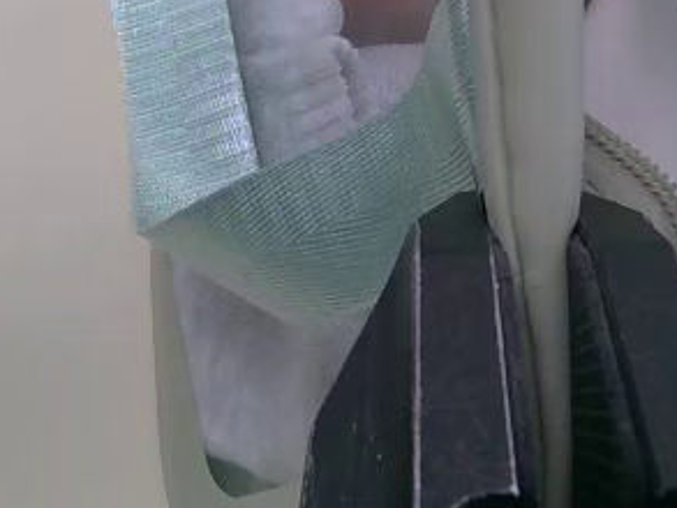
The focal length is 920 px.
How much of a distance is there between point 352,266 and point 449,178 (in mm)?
27

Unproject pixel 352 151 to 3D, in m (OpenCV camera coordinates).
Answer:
(0.002, -0.012, 0.108)

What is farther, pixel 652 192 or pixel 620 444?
pixel 652 192

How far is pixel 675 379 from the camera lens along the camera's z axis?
62 mm

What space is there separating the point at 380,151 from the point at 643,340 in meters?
0.047

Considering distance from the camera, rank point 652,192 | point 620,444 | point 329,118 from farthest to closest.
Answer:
point 329,118
point 652,192
point 620,444

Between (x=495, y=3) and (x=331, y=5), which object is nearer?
(x=495, y=3)

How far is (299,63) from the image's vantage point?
152 mm

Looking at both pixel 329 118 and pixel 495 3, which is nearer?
pixel 495 3

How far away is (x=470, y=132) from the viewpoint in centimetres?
8.7

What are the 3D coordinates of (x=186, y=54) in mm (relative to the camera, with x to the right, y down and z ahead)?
(-26, -34, 158)

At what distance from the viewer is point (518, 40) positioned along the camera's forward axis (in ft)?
0.257

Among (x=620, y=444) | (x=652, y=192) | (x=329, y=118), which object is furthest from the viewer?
(x=329, y=118)

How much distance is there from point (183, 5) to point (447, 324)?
11.1 centimetres

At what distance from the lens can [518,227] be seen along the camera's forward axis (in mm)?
76

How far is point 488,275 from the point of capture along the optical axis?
71 mm

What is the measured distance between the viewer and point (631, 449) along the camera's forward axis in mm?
59

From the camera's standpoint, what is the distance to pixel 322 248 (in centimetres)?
12.1

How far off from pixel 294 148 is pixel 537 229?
0.252 feet

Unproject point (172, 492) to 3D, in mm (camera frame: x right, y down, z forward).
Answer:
(-34, 49, 197)

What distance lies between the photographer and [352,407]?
0.214ft
